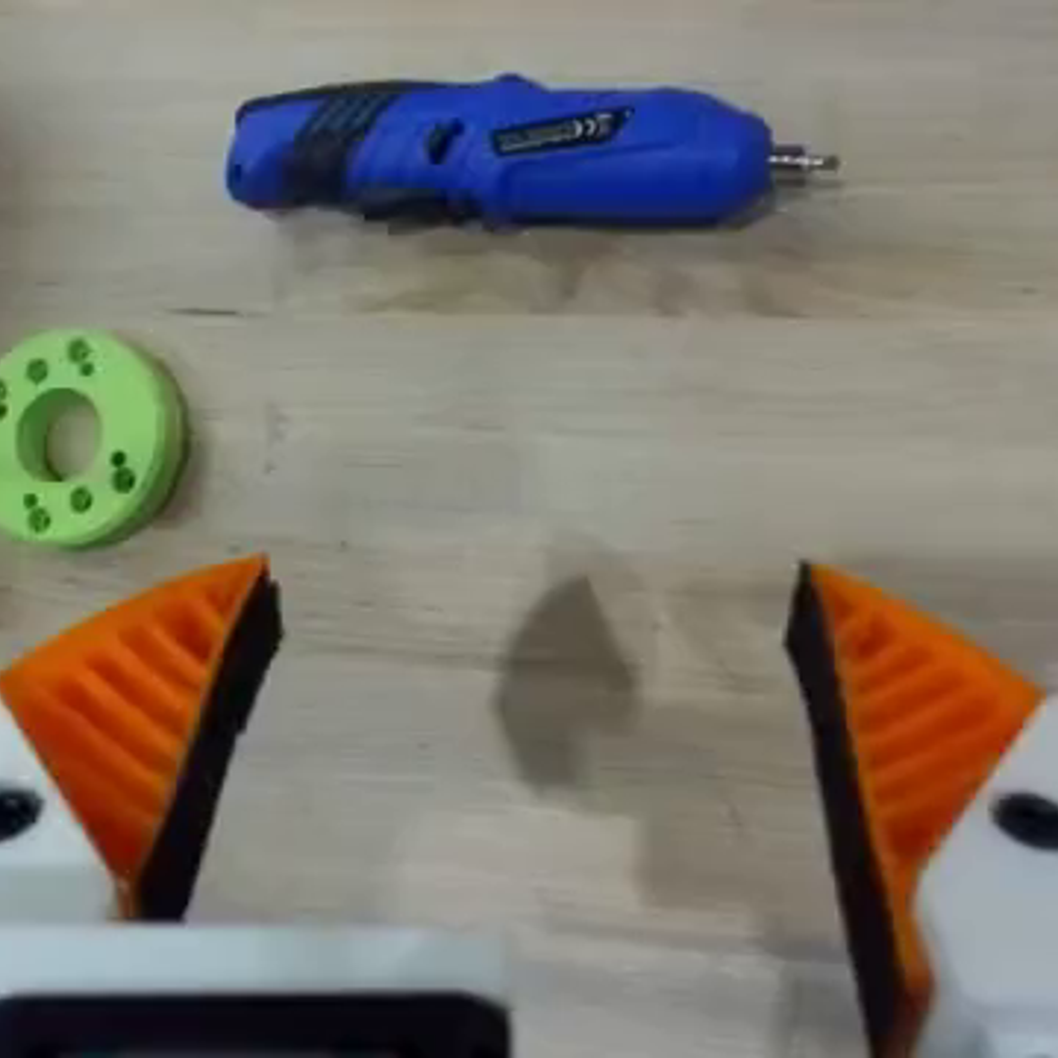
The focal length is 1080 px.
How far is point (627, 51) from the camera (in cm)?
42.5
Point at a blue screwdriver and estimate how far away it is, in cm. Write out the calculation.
Location: (498, 154)
Edge pixels: (231, 144), (833, 159)
Size in pixels = sqrt((833 - 231)^2 + (159 - 144)^2) = 602 px
Physical size ≈ 22.7 cm
Depth = focal length * physical size / size in pixels = 1080 * 22.7 / 602 = 40.7 cm
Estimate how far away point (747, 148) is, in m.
0.37
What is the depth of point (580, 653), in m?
0.40
